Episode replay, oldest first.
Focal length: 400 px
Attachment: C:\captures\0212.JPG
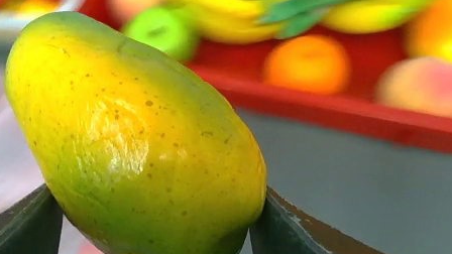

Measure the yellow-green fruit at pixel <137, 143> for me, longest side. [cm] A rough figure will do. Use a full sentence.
In the real world, the longest dimension of the yellow-green fruit at pixel <137, 143> is about 9 centimetres.
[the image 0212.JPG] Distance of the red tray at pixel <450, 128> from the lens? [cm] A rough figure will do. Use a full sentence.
Seen from the camera, the red tray at pixel <450, 128> lies at a depth of 32 centimetres.
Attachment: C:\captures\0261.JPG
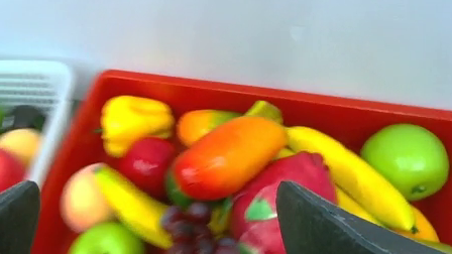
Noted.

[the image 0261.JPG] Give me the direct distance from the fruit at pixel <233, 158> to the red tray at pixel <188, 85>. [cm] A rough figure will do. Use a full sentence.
A straight line from the fruit at pixel <233, 158> to the red tray at pixel <188, 85> would be 17 centimetres long.
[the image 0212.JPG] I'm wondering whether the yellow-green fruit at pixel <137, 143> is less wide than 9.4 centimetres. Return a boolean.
true
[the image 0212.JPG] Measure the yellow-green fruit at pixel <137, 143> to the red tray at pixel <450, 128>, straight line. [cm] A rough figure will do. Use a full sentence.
The distance from the yellow-green fruit at pixel <137, 143> to the red tray at pixel <450, 128> is 33 centimetres.
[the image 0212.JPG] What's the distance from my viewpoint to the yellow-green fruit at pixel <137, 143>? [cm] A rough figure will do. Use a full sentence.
The z-distance from the camera to the yellow-green fruit at pixel <137, 143> is 10 centimetres.
